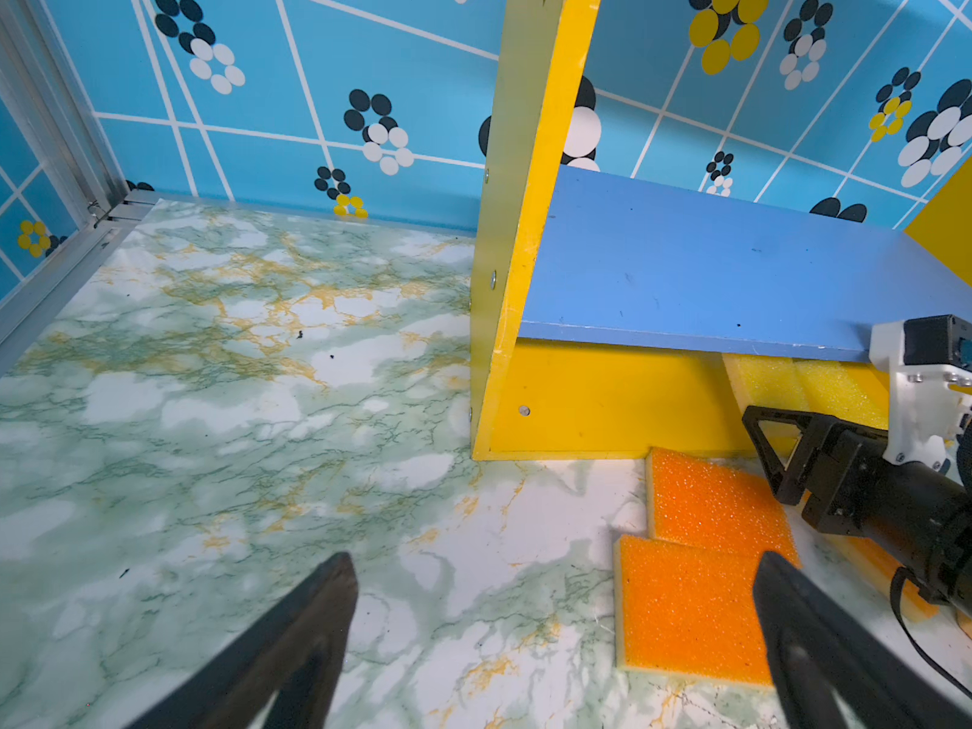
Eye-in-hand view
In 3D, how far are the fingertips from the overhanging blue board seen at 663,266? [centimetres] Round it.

25 cm.

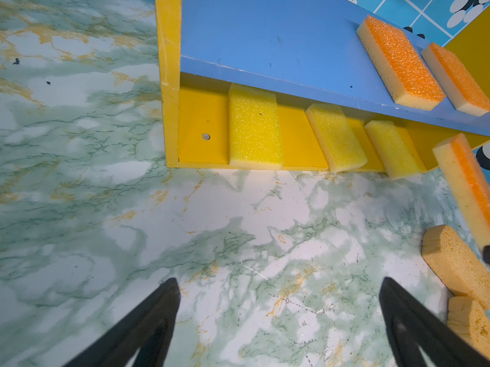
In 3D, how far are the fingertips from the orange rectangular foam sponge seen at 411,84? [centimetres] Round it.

23 cm.

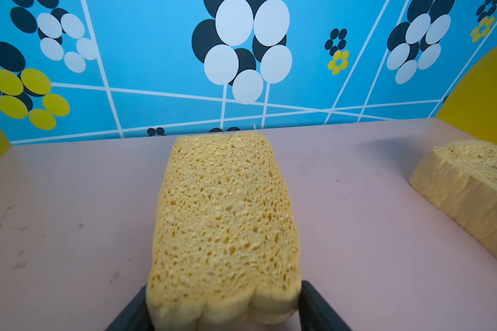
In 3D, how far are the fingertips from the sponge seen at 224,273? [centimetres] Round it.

2 cm.

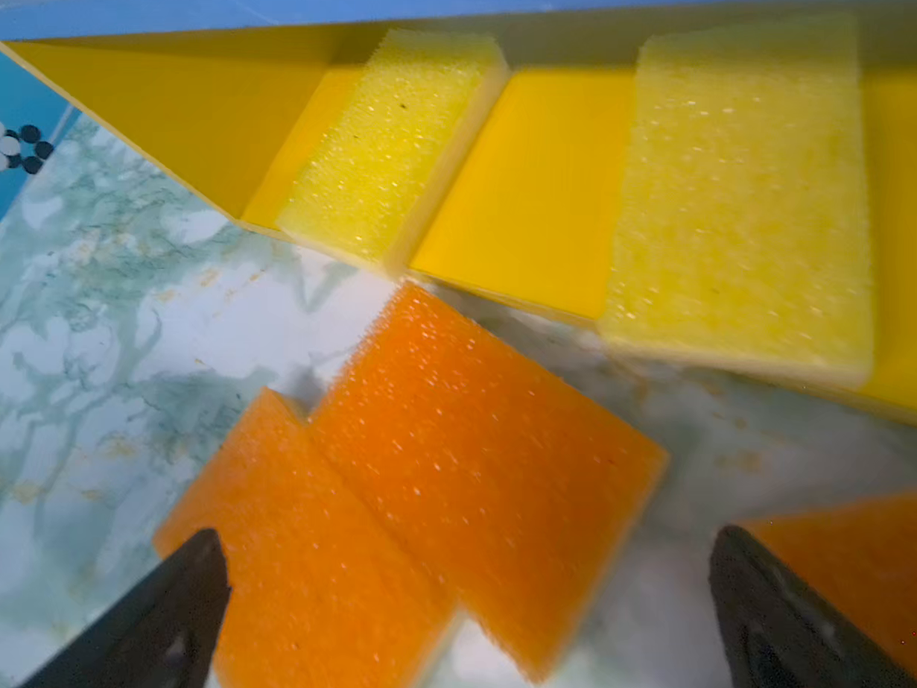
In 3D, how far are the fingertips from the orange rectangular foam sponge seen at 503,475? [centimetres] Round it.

6 cm.

